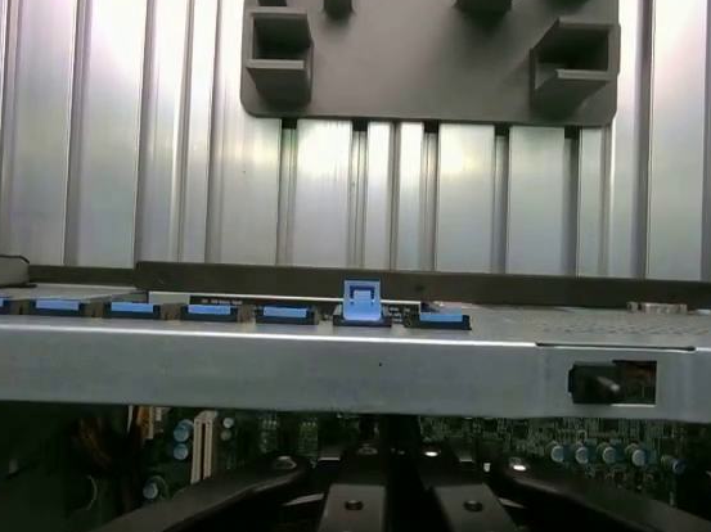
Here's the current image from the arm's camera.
I'd like the distance from the camera to the spot at x=707, y=428. Answer in inches. Format: JSON
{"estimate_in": 10.2}

What's the distance between the spot at x=687, y=463 and the spot at x=536, y=483? Answer in inches. Format: JSON
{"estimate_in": 8.8}

between the spot at x=687, y=463 and the spot at x=503, y=383 which is further from camera
Format: JSON
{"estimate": "spot at x=687, y=463"}

Which is the closer of the two, the spot at x=536, y=483 or the spot at x=111, y=7? Format: JSON
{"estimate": "spot at x=536, y=483"}

In three-dimensional space, how far apart are the spot at x=111, y=7 and the spot at x=610, y=292? Answer in inches. Format: JSON
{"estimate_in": 12.6}

